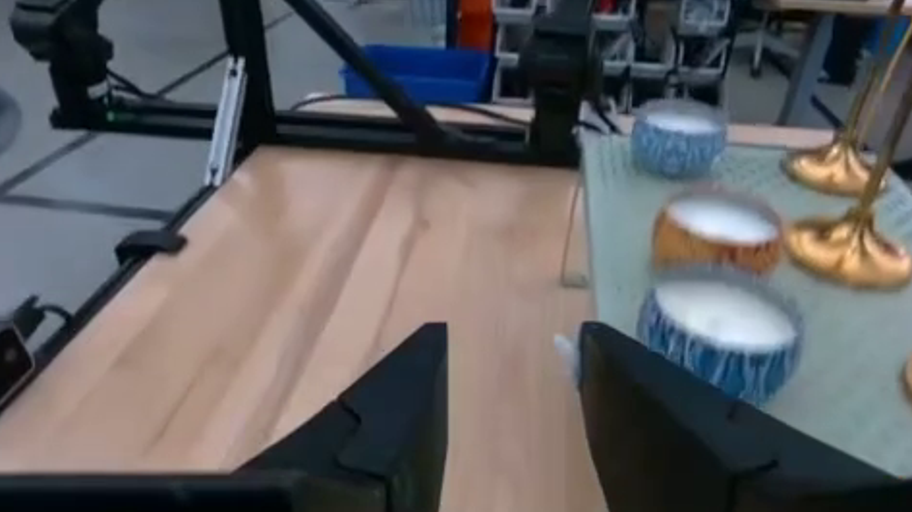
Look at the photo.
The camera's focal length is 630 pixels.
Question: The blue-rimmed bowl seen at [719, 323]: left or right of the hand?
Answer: Right, judging by the image.

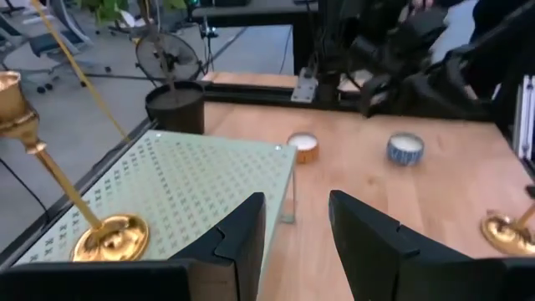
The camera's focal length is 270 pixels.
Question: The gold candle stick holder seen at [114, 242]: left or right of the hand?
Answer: Left, judging by the image.

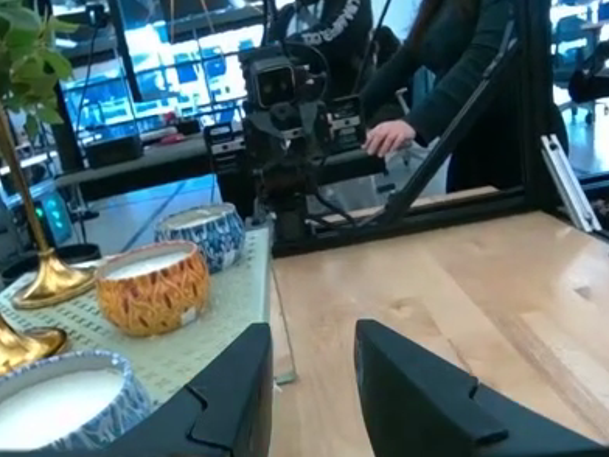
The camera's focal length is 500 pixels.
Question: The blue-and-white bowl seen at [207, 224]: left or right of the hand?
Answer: Left, judging by the image.

